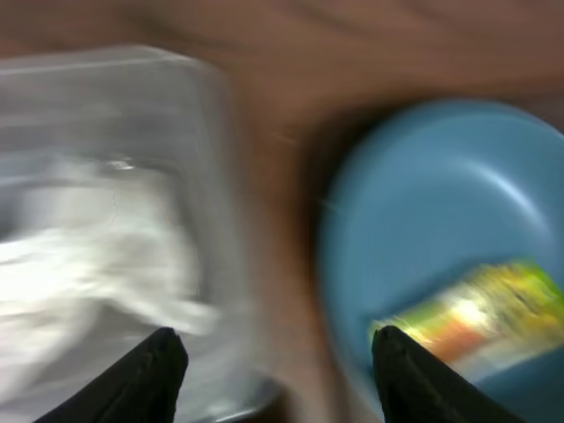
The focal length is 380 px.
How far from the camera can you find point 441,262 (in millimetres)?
258

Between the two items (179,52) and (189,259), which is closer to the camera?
(189,259)

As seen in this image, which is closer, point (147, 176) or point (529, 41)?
point (147, 176)

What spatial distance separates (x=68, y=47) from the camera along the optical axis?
0.23 m

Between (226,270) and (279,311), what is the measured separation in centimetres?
4.1

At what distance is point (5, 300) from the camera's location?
188 mm

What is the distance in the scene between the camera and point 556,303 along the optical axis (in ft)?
0.81

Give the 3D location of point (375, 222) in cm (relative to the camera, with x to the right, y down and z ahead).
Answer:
(6.1, 0.7, 25.3)

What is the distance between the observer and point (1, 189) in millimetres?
209

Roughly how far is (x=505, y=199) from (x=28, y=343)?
0.30m

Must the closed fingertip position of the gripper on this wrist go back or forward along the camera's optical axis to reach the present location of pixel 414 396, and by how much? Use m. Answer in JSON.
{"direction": "back", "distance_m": 0.026}

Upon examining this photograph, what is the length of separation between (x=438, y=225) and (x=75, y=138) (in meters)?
0.24

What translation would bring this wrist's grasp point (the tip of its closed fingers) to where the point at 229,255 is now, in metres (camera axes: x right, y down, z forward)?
(-0.029, -0.007, 0.136)

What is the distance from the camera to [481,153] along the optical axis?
0.25 meters

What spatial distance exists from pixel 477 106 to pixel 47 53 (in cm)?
26.7

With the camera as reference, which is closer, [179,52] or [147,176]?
[147,176]

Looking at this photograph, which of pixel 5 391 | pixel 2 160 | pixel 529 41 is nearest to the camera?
pixel 5 391

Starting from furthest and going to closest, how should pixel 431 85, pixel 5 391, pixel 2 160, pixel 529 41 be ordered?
pixel 529 41 > pixel 431 85 > pixel 2 160 > pixel 5 391

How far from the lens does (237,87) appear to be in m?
0.25

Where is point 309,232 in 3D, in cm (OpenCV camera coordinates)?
(1.8, 1.3, 24.5)

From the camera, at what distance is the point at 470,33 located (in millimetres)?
300

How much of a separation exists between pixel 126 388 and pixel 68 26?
25.1 cm

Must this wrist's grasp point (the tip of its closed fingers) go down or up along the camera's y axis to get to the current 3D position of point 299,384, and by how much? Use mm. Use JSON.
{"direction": "down", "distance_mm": 70}

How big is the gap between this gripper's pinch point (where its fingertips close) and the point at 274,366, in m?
0.14

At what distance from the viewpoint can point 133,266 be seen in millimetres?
207

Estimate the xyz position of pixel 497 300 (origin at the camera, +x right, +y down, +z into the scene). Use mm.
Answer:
(134, 55, 238)

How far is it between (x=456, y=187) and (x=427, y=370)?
0.22 meters
